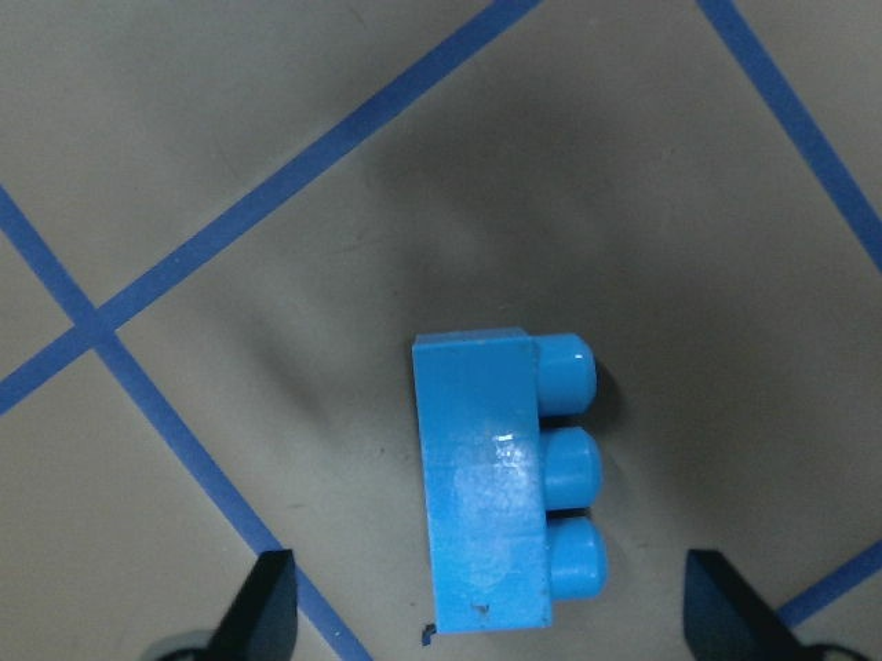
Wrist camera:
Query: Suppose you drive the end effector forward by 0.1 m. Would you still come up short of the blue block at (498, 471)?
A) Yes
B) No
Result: B
